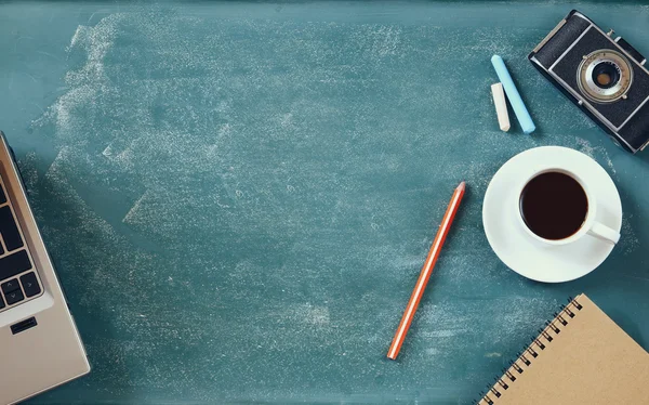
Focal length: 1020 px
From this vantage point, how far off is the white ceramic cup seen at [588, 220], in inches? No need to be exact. 36 inches
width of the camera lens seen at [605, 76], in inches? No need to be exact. 2 inches
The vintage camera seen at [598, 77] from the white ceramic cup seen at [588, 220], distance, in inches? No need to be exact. 6 inches
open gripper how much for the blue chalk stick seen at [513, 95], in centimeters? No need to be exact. 1 centimeter
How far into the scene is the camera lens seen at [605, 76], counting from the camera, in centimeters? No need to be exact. 95 centimeters
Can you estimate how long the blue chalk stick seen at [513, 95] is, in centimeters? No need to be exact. 8 centimeters
